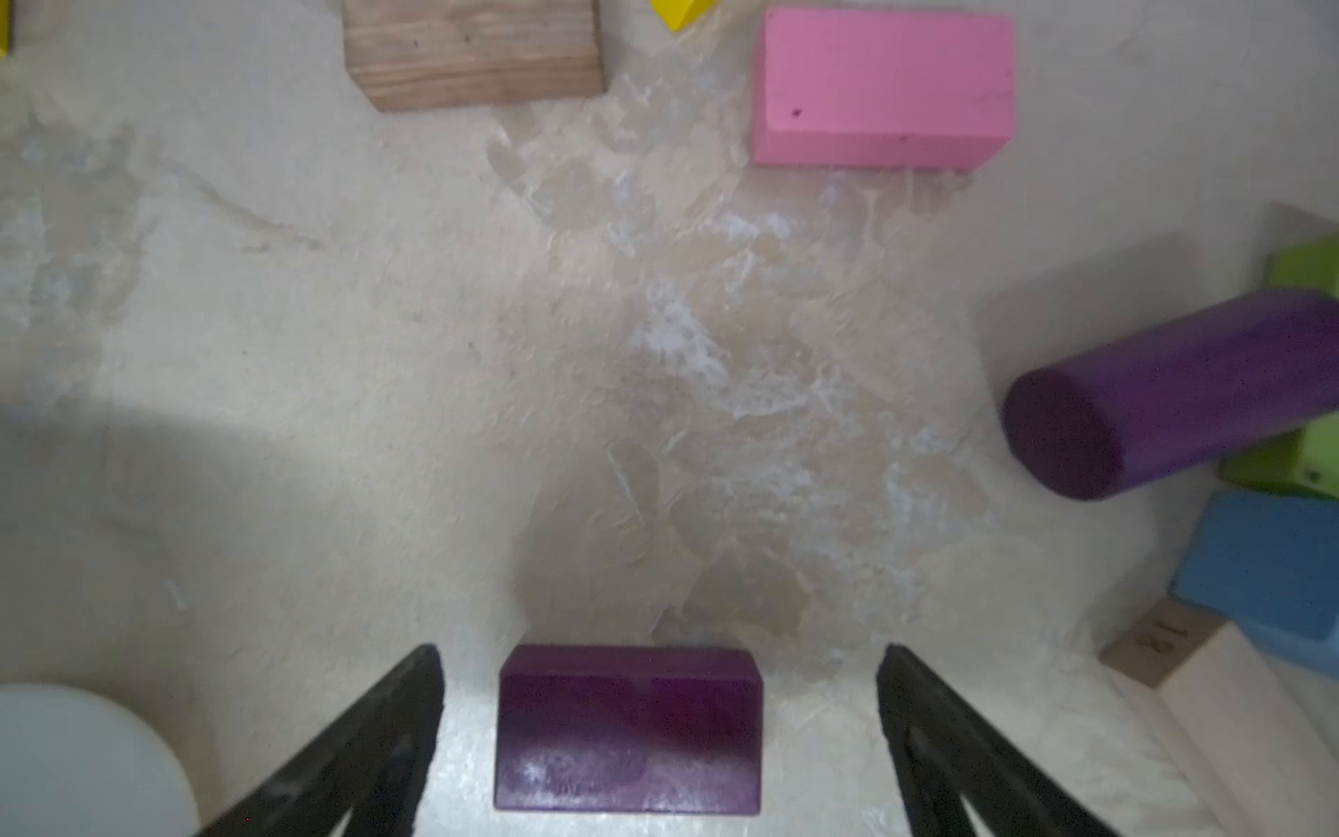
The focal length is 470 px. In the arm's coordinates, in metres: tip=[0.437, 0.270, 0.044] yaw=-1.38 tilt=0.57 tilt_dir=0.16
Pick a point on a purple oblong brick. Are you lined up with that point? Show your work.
Purple oblong brick: pixel (630, 727)
Spot straight below the gripper: (663, 660)
Offset right in the picture ≈ -0.007 m
Offset up in the picture ≈ -0.013 m
Picture right, in the arm's axes = (cos(yaw), sin(yaw)) = (cos(-1.38), sin(-1.38)) = (0.190, -0.982)
Picture up, in the arm's axes = (-sin(yaw), cos(yaw)) = (0.982, 0.190)
Move = offset right × picture right + offset up × picture up = -0.007 × (0.190, -0.982) + (-0.013) × (0.982, 0.190) = (-0.014, 0.004) m
Goal = tip + move = (0.437, 0.270) + (-0.014, 0.004) = (0.423, 0.274) m
Distance to move = √((-0.014)² + 0.004²) = 0.015 m
Lined up (within 0.02 m)? 0.015 < 0.02, so yes
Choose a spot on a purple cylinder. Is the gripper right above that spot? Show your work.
Purple cylinder: pixel (1173, 392)
Spot straight below the gripper: (663, 660)
Offset right in the picture ≈ 0.105 m
Offset up in the picture ≈ 0.056 m
Picture right, in the arm's axes = (cos(yaw), sin(yaw)) = (cos(-1.38), sin(-1.38)) = (0.190, -0.982)
Picture up, in the arm's axes = (-sin(yaw), cos(yaw)) = (0.982, 0.190)
Move = offset right × picture right + offset up × picture up = 0.105 × (0.190, -0.982) + 0.056 × (0.982, 0.190) = (0.075, -0.092) m
Goal = tip + move = (0.437, 0.270) + (0.075, -0.092) = (0.512, 0.178) m
Distance to move = √(0.075² + (-0.092)²) = 0.119 m
Lined up (within 0.02 m)? 0.119 ≥ 0.02, so no
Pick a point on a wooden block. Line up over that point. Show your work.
Wooden block: pixel (473, 54)
Spot straight below the gripper: (663, 660)
Offset right in the picture ≈ -0.046 m
Offset up in the picture ≈ 0.130 m
Picture right, in the arm's axes = (cos(yaw), sin(yaw)) = (cos(-1.38), sin(-1.38)) = (0.190, -0.982)
Picture up, in the arm's axes = (-sin(yaw), cos(yaw)) = (0.982, 0.190)
Move = offset right × picture right + offset up × picture up = -0.046 × (0.190, -0.982) + 0.130 × (0.982, 0.190) = (0.119, 0.070) m
Goal = tip + move = (0.437, 0.270) + (0.119, 0.070) = (0.556, 0.340) m
Distance to move = √(0.119² + 0.070²) = 0.138 m
Lined up already (within 0.02 m)? 0.138 ≥ 0.02, so no
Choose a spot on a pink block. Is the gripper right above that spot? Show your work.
Pink block: pixel (879, 87)
Spot straight below the gripper: (663, 660)
Offset right in the picture ≈ 0.050 m
Offset up in the picture ≈ 0.125 m
Picture right, in the arm's axes = (cos(yaw), sin(yaw)) = (cos(-1.38), sin(-1.38)) = (0.190, -0.982)
Picture up, in the arm's axes = (-sin(yaw), cos(yaw)) = (0.982, 0.190)
Move = offset right × picture right + offset up × picture up = 0.050 × (0.190, -0.982) + 0.125 × (0.982, 0.190) = (0.132, -0.025) m
Goal = tip + move = (0.437, 0.270) + (0.132, -0.025) = (0.569, 0.245) m
Distance to move = √(0.132² + (-0.025)²) = 0.134 m
Lined up (within 0.02 m)? 0.134 ≥ 0.02, so no
